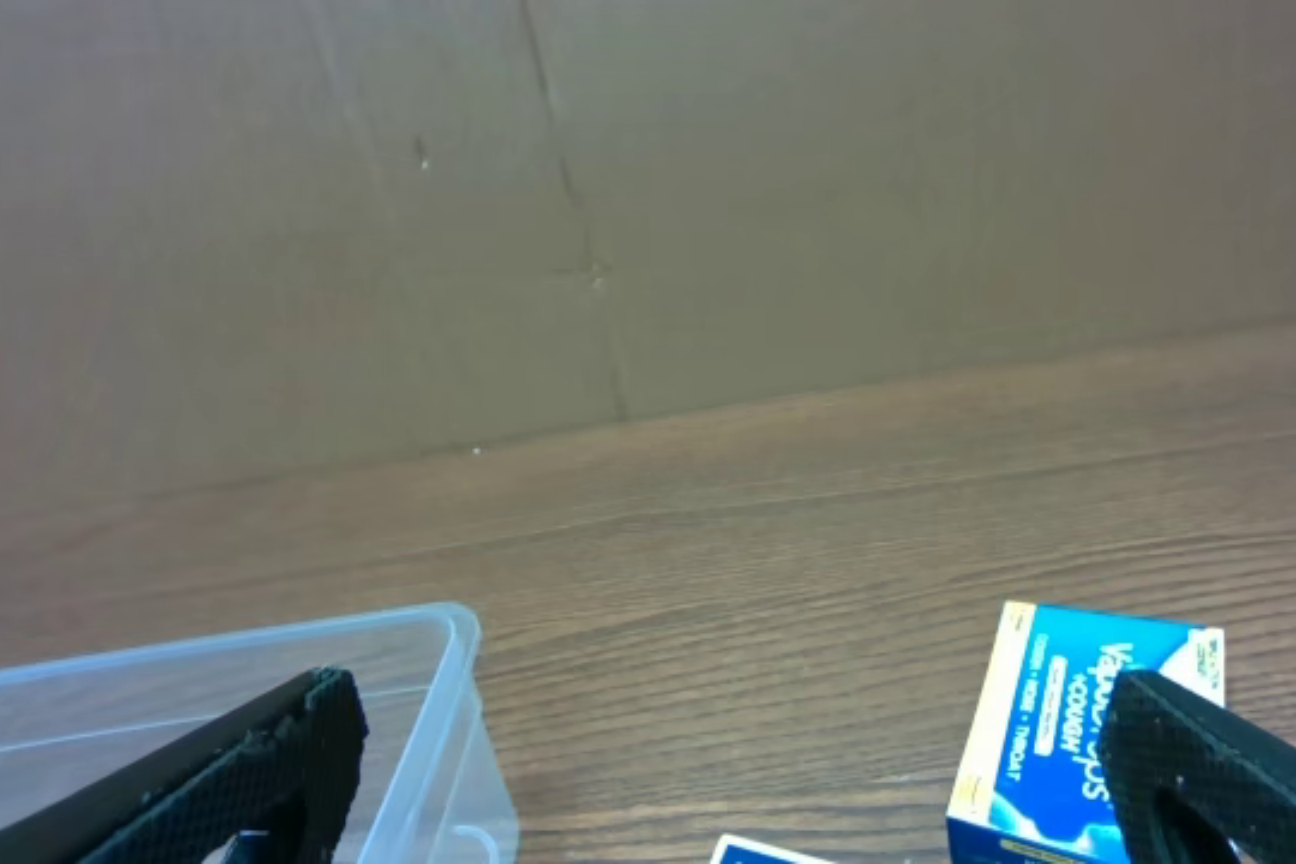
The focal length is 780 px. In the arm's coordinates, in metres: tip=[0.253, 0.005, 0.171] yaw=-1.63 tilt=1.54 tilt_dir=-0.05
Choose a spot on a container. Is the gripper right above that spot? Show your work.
Container: at (63, 718)
Going straight down, the gripper lands: below the picture
Offset right in the picture ≈ -0.277 m
Offset up in the picture ≈ 0.143 m
Picture right, in the arm's axes = (cos(yaw), sin(yaw)) = (cos(-1.63), sin(-1.63)) = (-0.059, -0.998)
Picture up, in the arm's axes = (-sin(yaw), cos(yaw)) = (0.998, -0.059)
Move = offset right · picture right + offset up · picture up = -0.277 · (-0.059, -0.998) + 0.143 · (0.998, -0.059) = (0.159, 0.268) m
Goal = tip + move = (0.253, 0.005) + (0.159, 0.268) = (0.412, 0.273) m
Distance to move = √(0.159² + 0.268²) = 0.312 m
Lined up (within 0.02 m)? 0.312 ≥ 0.02, so no
